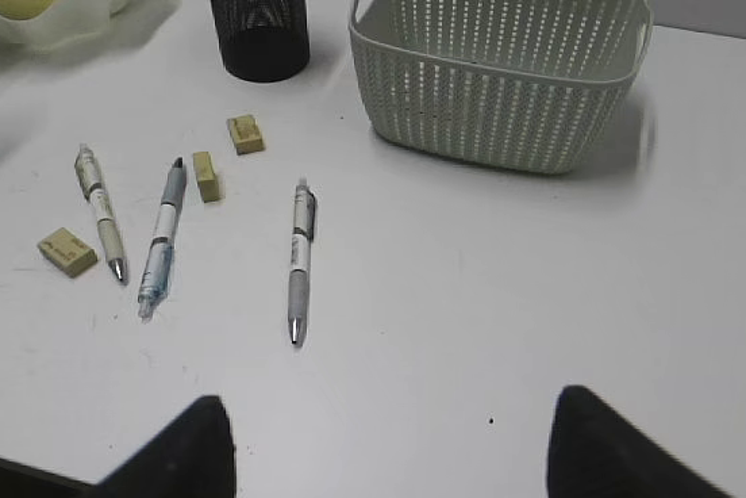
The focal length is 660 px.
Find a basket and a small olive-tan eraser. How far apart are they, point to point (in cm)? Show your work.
Basket: pixel (514, 84), depth ≈ 43.5 cm
Small olive-tan eraser: pixel (64, 249), depth ≈ 43.2 cm
Difference in the image plane ≈ 31.1 cm
Depth difference = 43.5 - 43.2 = 0.3 cm
Straight-line distance = sqrt(difference in the image plane^2 + depth difference^2) = sqrt(31.1^2 + 0.3^2) = 31.1 cm
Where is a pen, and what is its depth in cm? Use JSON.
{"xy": [157, 274], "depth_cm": 43.1}
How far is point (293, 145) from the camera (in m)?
0.521
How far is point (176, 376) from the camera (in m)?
0.387
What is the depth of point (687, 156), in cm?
52.0
